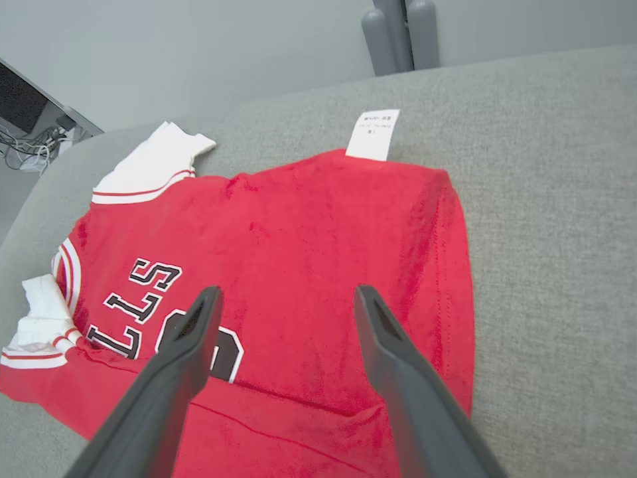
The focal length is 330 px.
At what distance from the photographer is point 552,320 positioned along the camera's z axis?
0.162 metres

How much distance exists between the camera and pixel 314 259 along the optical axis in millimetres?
199

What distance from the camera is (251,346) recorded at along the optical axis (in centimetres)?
20.0

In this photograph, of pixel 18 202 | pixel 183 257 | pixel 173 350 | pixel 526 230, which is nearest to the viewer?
pixel 173 350

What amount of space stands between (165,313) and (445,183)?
21.3 cm

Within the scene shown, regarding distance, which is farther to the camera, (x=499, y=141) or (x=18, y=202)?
(x=18, y=202)

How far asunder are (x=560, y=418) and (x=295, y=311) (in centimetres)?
13.3

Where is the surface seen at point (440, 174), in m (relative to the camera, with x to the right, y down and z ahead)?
(0.067, -0.035, 0.195)

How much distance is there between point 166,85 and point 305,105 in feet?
2.074

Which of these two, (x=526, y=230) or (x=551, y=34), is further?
(x=551, y=34)

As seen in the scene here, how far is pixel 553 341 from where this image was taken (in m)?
0.158

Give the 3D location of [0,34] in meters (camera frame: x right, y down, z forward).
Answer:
(-0.783, -0.511, 0.735)

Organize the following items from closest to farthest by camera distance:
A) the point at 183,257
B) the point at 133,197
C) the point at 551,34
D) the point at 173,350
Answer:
the point at 173,350
the point at 183,257
the point at 133,197
the point at 551,34

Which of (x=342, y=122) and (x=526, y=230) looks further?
(x=342, y=122)

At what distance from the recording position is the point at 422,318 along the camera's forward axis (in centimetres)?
17.9

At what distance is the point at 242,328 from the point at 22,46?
1.037 m

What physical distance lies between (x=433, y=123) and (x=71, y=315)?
13.02 inches

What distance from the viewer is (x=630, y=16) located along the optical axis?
45.6 centimetres

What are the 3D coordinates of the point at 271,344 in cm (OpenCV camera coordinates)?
(-2.9, 6.4, 19.4)

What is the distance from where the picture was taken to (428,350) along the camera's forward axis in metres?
0.170

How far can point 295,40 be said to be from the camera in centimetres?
61.2

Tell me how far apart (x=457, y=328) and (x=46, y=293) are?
33.9 cm

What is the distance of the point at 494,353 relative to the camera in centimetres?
16.3
